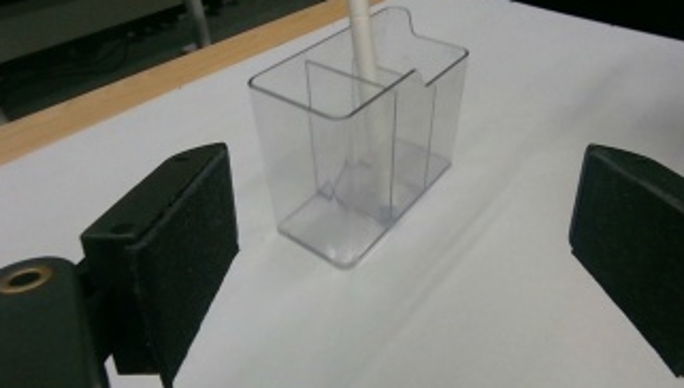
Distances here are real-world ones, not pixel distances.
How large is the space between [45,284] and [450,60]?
26.3 cm

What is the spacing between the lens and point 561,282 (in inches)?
9.77

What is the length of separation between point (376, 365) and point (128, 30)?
2211 mm

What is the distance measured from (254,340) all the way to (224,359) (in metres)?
0.016

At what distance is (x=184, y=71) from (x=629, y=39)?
1.565ft

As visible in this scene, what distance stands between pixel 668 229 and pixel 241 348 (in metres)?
0.199

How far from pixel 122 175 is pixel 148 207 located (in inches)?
11.36

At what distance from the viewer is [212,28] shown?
7.029 feet

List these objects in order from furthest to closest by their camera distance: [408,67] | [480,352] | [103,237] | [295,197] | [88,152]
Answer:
[88,152]
[408,67]
[295,197]
[480,352]
[103,237]

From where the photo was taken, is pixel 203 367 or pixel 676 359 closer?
pixel 676 359

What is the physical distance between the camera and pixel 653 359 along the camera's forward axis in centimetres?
21.1

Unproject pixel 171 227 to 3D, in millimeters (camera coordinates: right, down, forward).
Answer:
(-28, 5, 78)

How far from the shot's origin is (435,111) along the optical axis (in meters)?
0.268

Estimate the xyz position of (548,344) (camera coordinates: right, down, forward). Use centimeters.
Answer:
(10.2, 7.4, 22.1)

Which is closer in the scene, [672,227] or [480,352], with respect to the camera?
[672,227]

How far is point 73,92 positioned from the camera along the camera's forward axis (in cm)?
174.8

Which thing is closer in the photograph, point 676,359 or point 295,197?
point 676,359

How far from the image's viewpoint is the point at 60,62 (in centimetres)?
189.0

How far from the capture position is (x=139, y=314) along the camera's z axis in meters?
0.074

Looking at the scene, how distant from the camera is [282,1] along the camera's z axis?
2.392 m

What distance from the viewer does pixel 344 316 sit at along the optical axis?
241 millimetres

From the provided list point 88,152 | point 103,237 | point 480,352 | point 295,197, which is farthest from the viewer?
point 88,152

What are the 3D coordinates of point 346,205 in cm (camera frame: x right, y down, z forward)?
(0.3, 0.6, 23.3)
